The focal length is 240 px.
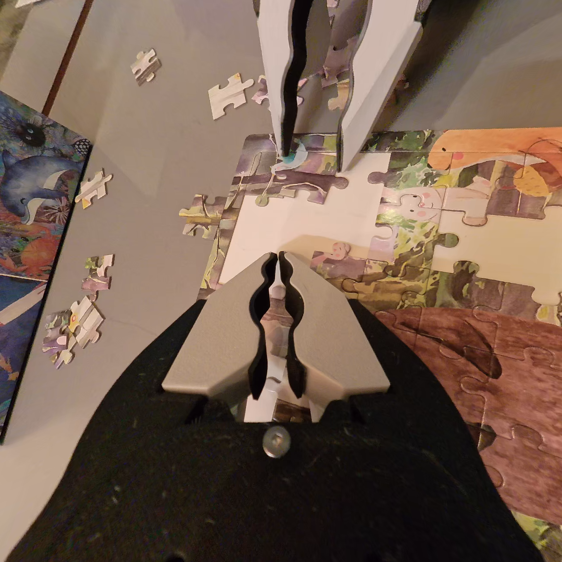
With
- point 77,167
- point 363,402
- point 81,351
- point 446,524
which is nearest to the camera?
point 446,524

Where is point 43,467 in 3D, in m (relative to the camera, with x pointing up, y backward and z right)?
(-0.148, -0.187, -0.188)

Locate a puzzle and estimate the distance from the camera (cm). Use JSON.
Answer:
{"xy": [71, 334], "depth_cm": 20.4}

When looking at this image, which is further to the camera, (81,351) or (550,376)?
(81,351)

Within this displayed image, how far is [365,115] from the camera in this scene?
0.394 feet

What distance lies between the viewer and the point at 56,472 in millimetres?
182

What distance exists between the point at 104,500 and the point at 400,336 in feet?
0.409

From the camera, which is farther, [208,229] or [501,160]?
[208,229]

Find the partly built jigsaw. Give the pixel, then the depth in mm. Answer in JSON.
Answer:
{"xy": [456, 349], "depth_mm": 115}

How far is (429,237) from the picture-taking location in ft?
0.419

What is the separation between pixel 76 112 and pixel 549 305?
446 millimetres

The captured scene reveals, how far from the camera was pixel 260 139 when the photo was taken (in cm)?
17.9

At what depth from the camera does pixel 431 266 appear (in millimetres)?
125

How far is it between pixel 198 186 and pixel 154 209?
0.152 feet

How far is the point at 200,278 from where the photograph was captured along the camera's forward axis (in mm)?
172

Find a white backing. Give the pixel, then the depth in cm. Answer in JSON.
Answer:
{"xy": [304, 219], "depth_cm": 15.4}

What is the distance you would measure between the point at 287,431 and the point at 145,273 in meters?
0.183

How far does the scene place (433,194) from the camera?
131 millimetres

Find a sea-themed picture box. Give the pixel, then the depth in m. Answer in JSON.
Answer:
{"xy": [30, 212], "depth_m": 0.216}

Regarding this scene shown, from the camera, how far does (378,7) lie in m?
0.097

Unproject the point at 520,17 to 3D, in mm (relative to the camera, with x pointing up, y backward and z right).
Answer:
(150, -134, 136)
